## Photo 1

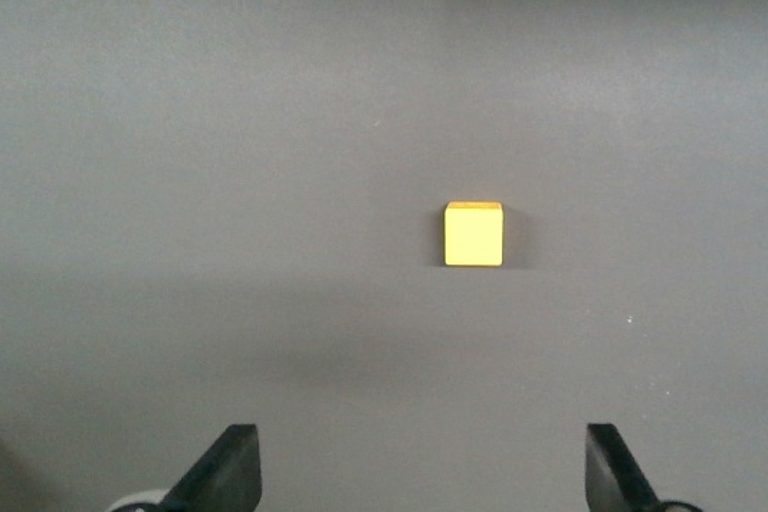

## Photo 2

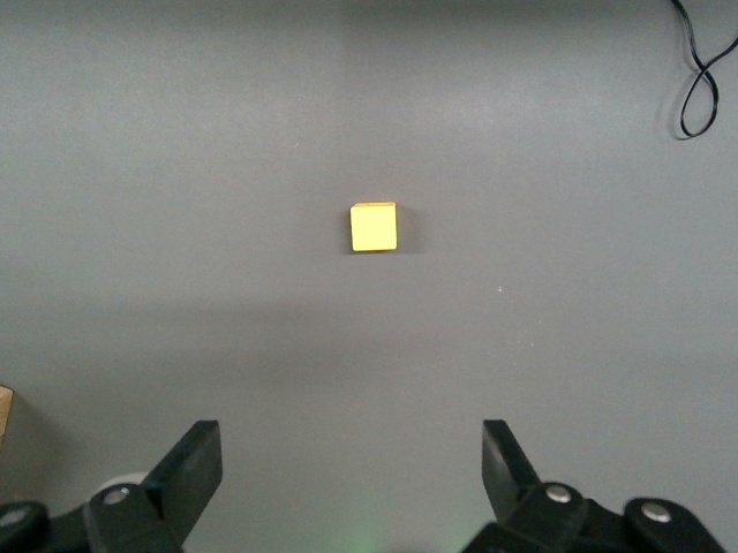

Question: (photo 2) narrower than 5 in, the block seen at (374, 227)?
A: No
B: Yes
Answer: B

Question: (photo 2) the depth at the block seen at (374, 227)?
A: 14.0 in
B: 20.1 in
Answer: B

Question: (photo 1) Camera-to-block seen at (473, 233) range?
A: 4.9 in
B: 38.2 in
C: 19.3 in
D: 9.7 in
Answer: C

